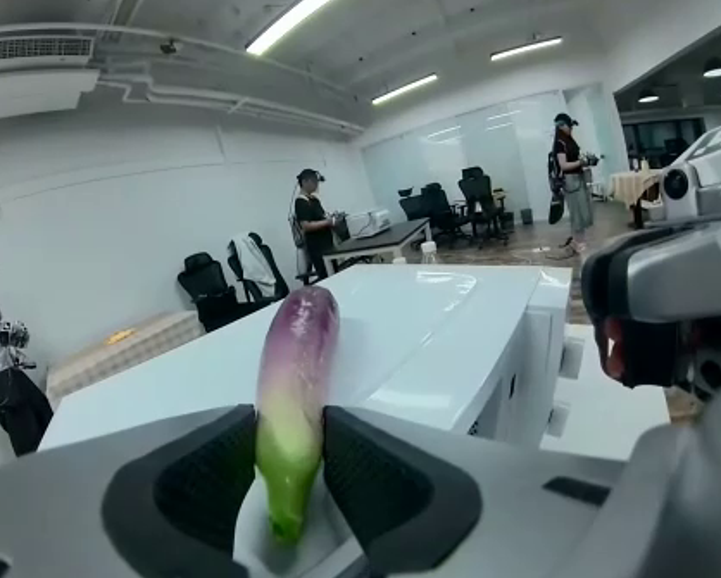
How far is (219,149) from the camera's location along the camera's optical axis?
278.8 centimetres

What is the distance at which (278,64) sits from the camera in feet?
8.539

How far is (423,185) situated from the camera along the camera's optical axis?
17.728ft

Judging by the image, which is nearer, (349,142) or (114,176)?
(114,176)

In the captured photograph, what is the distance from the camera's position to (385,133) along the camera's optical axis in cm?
536.2

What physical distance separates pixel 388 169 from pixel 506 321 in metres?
6.056

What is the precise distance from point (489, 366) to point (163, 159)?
333.5cm

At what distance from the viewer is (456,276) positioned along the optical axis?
0.909ft

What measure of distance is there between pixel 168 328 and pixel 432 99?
607.5 centimetres

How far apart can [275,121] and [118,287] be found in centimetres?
350.0

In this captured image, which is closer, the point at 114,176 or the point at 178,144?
the point at 114,176

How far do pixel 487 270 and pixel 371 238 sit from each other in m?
2.405

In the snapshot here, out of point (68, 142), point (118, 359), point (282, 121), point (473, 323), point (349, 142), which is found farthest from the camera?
point (349, 142)

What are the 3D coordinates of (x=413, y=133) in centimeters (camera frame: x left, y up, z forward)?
(-123.5, 323.7, 515.0)

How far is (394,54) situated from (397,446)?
5.819 m

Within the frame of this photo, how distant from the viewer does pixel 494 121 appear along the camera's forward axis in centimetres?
451.3

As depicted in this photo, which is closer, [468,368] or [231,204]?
[468,368]

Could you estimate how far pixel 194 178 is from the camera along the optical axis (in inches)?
97.97

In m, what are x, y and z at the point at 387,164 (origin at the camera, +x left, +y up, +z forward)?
(-0.676, 2.731, 5.565)

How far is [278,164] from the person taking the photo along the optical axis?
3671 mm

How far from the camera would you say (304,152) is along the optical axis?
164.98 inches

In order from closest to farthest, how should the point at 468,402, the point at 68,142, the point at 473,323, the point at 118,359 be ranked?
the point at 468,402, the point at 473,323, the point at 118,359, the point at 68,142

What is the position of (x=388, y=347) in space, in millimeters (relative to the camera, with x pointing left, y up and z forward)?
(-19, -39, 174)
